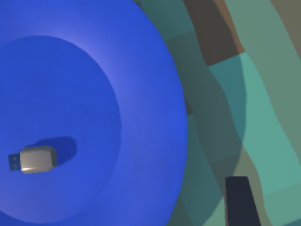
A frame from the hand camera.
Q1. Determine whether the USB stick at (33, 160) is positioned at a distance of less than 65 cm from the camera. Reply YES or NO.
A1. YES

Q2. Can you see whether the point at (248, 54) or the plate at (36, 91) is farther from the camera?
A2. plate at (36, 91)

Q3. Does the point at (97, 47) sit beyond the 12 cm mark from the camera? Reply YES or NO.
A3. YES

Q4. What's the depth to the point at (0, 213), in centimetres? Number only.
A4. 30.6

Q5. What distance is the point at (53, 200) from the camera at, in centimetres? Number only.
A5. 29.0

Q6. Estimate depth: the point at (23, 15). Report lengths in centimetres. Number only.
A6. 28.6

